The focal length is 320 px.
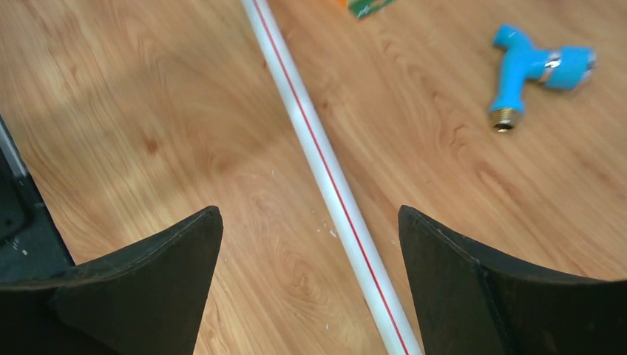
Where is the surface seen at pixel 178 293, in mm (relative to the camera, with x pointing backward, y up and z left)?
(-101, -38, 42)

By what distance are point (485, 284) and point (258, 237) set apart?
237mm

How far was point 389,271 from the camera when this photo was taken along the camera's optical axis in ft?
0.913

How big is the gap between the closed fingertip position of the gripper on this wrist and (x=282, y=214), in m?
0.148

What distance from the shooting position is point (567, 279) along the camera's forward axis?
62 mm

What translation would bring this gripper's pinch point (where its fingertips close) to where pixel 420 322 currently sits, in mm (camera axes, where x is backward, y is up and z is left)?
(30, -38, -48)

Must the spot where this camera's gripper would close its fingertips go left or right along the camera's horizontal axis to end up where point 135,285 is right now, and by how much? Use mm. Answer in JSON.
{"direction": "left", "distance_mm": 37}

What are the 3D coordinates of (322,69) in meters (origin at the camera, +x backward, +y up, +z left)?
(-0.327, 0.110, -0.012)

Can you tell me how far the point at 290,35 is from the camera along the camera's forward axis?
0.338m

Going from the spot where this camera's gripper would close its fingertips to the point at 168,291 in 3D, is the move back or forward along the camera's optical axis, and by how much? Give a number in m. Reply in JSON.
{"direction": "back", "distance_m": 0.054}

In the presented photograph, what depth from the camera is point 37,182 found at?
313mm

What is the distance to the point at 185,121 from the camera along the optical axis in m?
0.321

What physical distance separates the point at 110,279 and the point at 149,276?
0.016 metres

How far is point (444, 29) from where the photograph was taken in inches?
13.02

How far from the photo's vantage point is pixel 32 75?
13.43 inches

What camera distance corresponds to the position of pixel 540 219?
282 millimetres

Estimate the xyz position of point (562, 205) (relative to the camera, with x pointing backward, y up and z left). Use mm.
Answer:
(-284, -27, -228)

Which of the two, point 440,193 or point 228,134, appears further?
point 228,134

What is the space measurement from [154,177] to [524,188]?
35.0 centimetres

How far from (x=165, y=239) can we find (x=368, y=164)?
0.226m

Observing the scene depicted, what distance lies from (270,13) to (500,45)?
234 mm

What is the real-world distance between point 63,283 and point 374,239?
25.0 cm

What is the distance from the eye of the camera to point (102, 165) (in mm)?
314

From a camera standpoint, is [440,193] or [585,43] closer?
[440,193]
